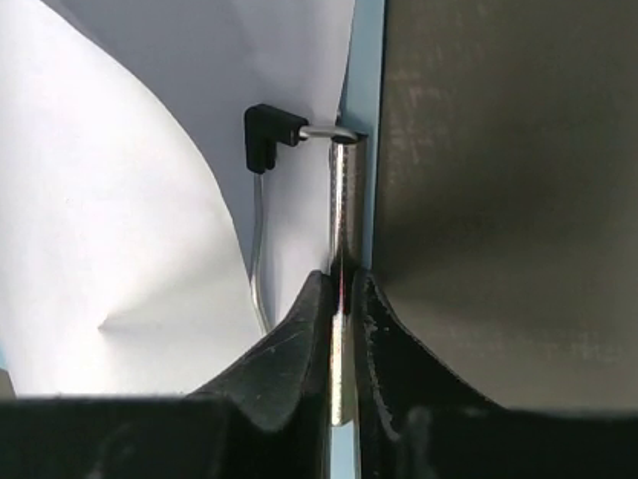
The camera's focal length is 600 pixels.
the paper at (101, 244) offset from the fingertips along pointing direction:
2.5 cm
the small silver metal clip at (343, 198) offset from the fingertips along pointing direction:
0.9 cm
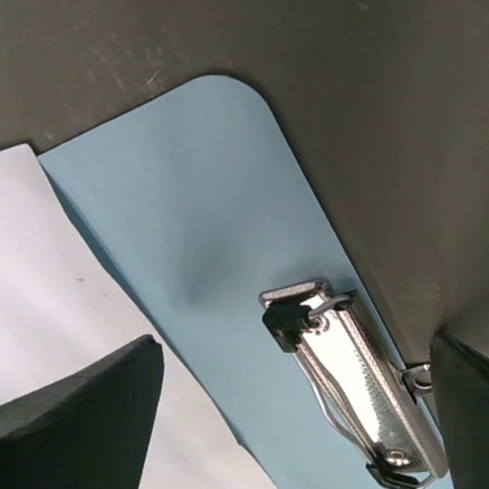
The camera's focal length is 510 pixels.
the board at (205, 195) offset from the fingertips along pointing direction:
2.1 cm
